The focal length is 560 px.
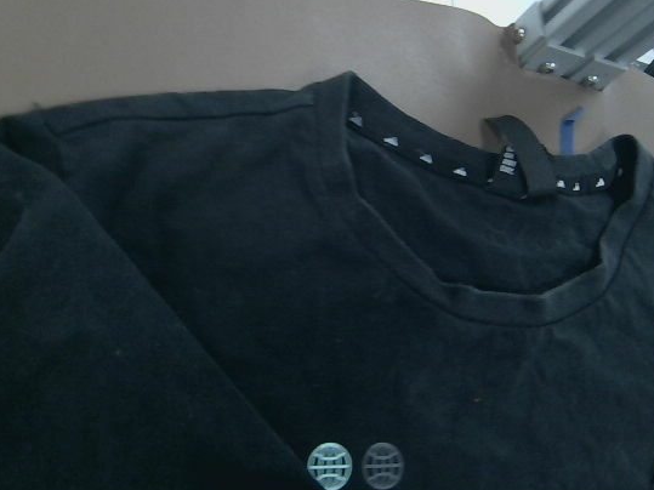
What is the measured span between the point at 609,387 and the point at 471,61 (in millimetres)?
188

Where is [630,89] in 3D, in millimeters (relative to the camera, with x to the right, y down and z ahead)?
(196, -101, 370)

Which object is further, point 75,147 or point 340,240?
point 340,240

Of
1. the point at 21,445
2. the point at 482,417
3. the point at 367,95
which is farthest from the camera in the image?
the point at 367,95

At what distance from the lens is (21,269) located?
0.197 metres

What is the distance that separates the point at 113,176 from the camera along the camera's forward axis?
22.0 cm

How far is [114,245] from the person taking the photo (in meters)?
0.213

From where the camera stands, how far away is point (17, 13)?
23.4 cm

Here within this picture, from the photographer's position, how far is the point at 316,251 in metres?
0.248

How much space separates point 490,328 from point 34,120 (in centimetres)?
21.7

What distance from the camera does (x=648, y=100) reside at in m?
0.374

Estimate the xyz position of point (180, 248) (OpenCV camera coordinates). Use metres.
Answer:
(-0.059, 0.001, 0.224)

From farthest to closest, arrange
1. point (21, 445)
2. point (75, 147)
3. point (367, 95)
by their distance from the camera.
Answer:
point (367, 95) > point (75, 147) > point (21, 445)

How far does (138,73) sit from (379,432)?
0.609 ft

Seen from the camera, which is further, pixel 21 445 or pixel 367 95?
pixel 367 95

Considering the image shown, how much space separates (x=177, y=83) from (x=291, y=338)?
12.6cm

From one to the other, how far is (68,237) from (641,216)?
299mm

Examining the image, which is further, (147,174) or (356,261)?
(356,261)

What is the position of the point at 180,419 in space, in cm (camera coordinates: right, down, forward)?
(-5.2, 6.2, 20.1)

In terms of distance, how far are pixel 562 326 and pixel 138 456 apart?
0.204 meters

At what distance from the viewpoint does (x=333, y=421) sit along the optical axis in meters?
0.226

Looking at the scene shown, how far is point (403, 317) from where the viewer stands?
253mm

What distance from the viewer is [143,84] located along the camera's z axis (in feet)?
0.807
